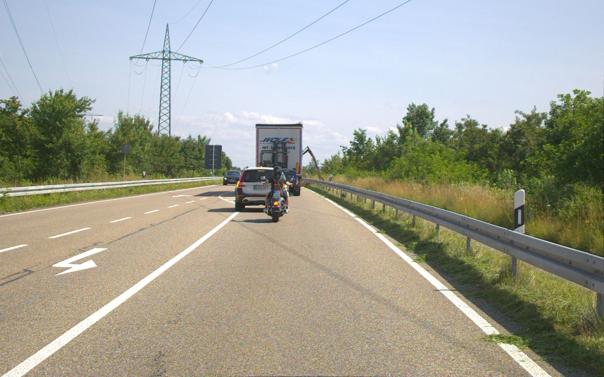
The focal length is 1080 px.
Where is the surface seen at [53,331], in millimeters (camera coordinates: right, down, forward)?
(-2253, 1335, 9850)

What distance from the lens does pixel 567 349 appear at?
29.3 feet

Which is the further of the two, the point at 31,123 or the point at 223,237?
the point at 31,123

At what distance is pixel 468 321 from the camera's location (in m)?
10.7

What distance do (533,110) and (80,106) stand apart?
95.4 feet

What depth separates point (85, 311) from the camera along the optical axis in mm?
11218

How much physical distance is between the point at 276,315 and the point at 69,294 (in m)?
2.85

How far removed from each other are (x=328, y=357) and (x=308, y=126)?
168 ft

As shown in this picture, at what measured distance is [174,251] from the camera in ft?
62.5

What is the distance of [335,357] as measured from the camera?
8772 millimetres

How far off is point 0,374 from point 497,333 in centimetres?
454

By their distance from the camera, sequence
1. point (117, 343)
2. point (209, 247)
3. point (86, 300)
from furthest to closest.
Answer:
1. point (209, 247)
2. point (86, 300)
3. point (117, 343)

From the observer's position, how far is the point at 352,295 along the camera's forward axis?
505 inches

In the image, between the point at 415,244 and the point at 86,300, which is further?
the point at 415,244

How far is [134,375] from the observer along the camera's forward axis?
7.90 metres

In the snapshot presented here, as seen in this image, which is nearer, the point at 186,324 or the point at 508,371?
the point at 508,371

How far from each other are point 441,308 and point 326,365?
370 centimetres

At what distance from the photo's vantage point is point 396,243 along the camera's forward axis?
21627mm

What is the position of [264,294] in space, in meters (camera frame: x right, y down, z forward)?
(-0.43, 1.30, 12.87)

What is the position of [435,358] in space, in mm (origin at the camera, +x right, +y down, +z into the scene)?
(1086, 1388, 8648)

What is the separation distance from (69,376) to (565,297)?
249 inches

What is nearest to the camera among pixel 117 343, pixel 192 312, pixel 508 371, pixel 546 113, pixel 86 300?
pixel 508 371

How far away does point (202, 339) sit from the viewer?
955cm
